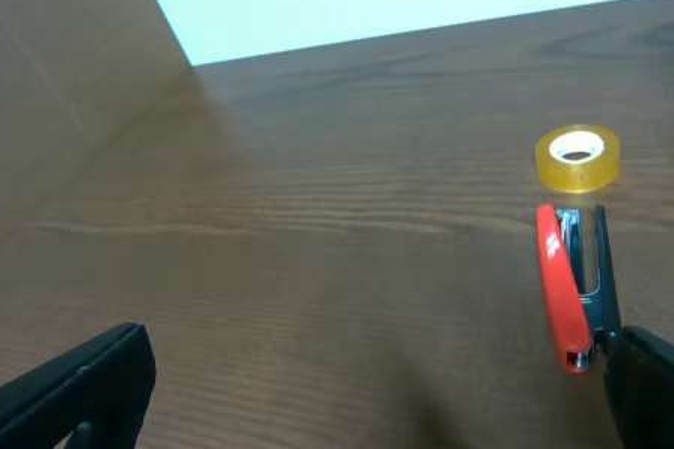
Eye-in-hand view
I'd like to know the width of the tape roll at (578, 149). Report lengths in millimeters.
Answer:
approximately 53 mm
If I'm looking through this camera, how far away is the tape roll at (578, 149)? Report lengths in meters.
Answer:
approximately 0.342 m
